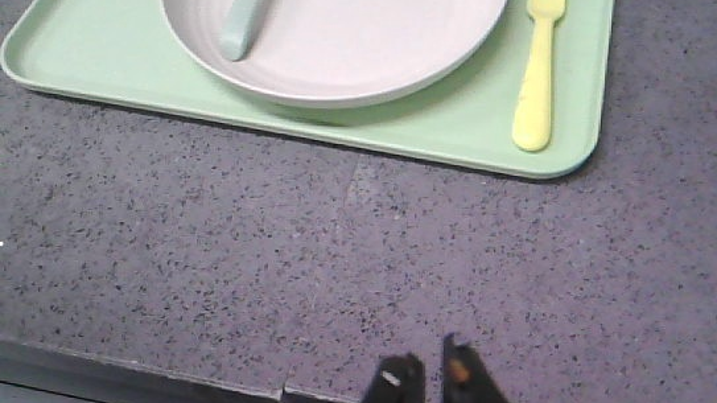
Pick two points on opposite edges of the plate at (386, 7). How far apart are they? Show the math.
Physical size ≈ 20.5 cm
Edges: (165, 15), (499, 15)
Size in pixels = 499 − 165 = 334 px
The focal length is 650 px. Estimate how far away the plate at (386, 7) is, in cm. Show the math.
Depth = focal length × physical size / size in pixels = 650 × 20.5 / 334 = 39.9 cm
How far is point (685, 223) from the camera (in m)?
0.357
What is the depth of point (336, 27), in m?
0.432
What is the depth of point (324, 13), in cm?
43.9
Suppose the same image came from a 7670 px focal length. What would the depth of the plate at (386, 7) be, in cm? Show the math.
Depth = focal length × physical size / size in pixels = 7670 × 20.5 / 334 = 470.8 cm
